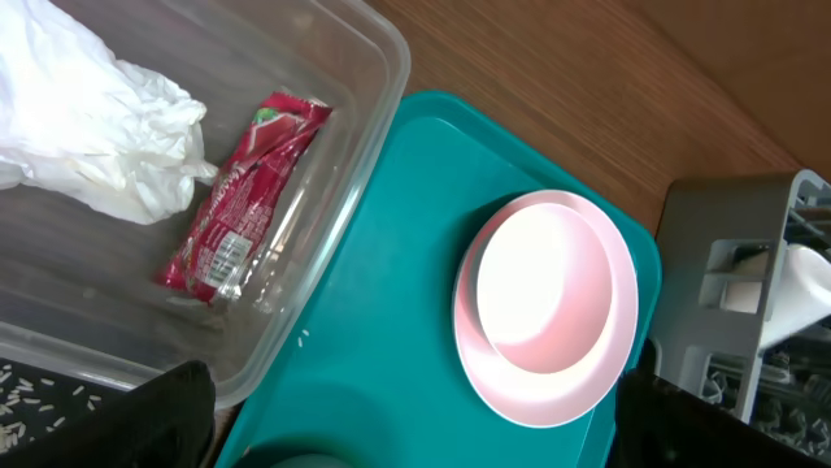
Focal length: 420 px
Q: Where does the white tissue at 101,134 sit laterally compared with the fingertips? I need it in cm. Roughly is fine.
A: Left by 15 cm.
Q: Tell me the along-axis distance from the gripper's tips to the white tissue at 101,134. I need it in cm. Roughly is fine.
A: 14 cm.
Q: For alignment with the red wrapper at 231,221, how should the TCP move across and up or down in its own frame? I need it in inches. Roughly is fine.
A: Left by 4 in; down by 1 in.
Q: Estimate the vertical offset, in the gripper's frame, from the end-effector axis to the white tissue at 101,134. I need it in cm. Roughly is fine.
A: Up by 3 cm.
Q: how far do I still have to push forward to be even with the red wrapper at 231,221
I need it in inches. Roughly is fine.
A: 6 in.
